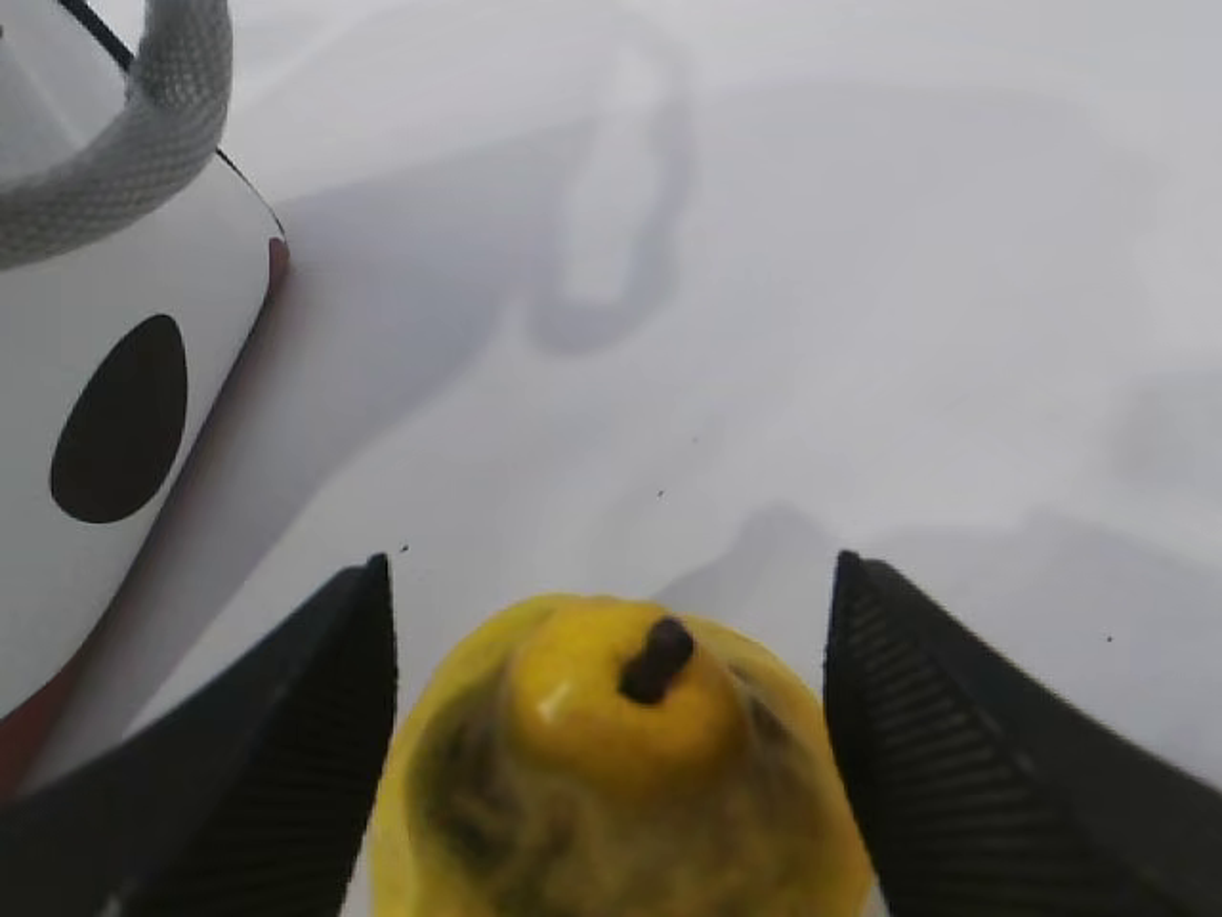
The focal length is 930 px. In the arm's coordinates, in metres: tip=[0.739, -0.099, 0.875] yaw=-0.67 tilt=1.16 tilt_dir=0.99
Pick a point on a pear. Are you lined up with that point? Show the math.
Pear: pixel (621, 772)
Where the gripper would land if lowered vertically: (675, 805)
Offset right in the image ≈ 0.004 m
Offset up in the image ≈ -0.026 m (measured parallel to the ground, though from here the point appears above the landing spot)
Image right, in the arm's axes = (cos(yaw), sin(yaw)) = (cos(-0.67), sin(-0.67)) = (0.784, -0.621)
Image up, in the arm's axes = (-sin(yaw), cos(yaw)) = (0.621, 0.784)
Move = offset right × image right + offset up × image up = 0.004 × (0.784, -0.621) + (-0.026) × (0.621, 0.784) = (-0.013, -0.023) m
New position = tip + move = (0.739, -0.099) + (-0.013, -0.023) = (0.726, -0.122) m
Length of the move = √((-0.013)² + (-0.023)²) = 0.026 m
Lined up (within 0.02 m)? 0.026 ≥ 0.02, so no
